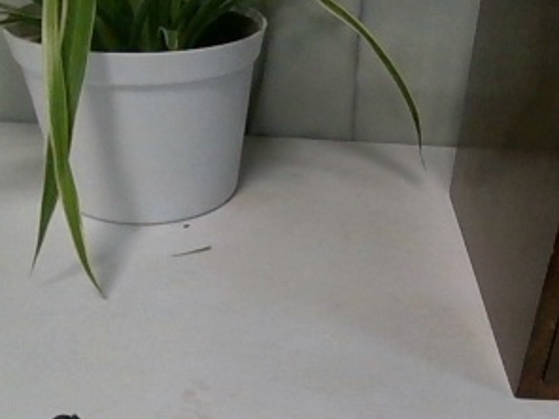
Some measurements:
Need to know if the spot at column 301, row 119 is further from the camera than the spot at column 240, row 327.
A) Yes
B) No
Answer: A
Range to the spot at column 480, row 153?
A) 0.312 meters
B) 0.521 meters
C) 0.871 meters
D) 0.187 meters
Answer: B
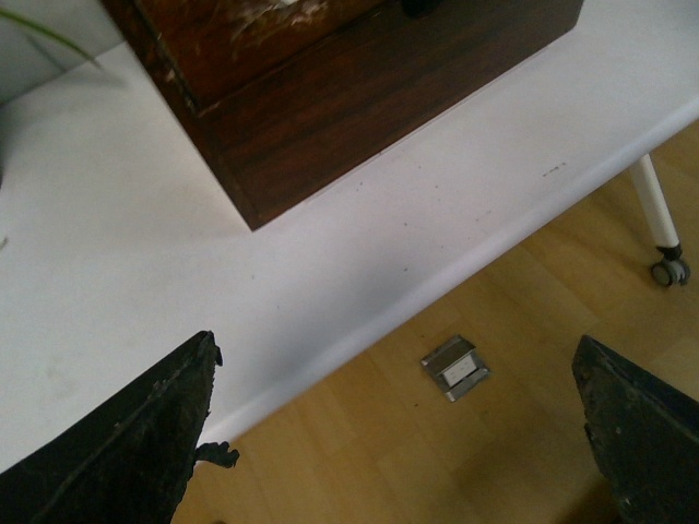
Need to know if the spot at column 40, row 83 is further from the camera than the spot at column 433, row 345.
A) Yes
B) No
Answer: B
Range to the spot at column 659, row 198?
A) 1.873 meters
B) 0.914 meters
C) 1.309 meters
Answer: B
